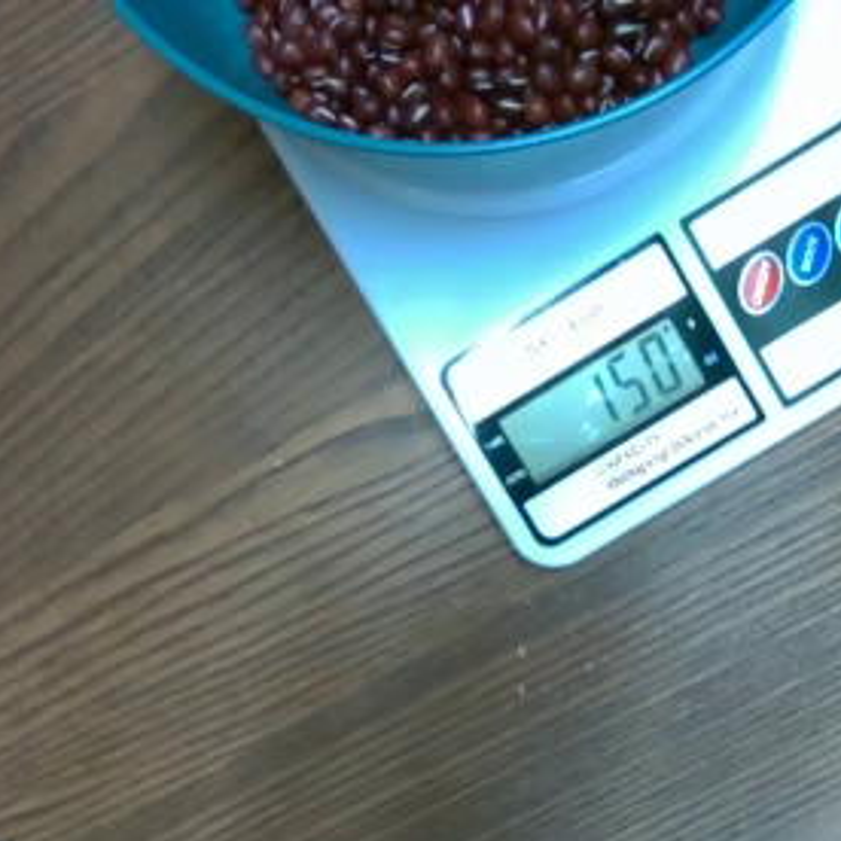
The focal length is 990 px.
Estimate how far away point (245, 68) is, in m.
0.222
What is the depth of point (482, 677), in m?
0.282
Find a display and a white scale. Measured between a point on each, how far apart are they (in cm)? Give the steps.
Display: at (617, 394), depth: about 26.0 cm
White scale: at (638, 309), depth: about 25.6 cm
Offset across the image: about 2.2 cm
Depth offset = 26.0 - 25.6 = 0.4 cm
Straight-line distance = sqrt(offset across the image^2 + depth offset^2) = sqrt(2.2^2 + 0.4^2) = 2.2 cm
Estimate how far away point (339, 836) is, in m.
0.286
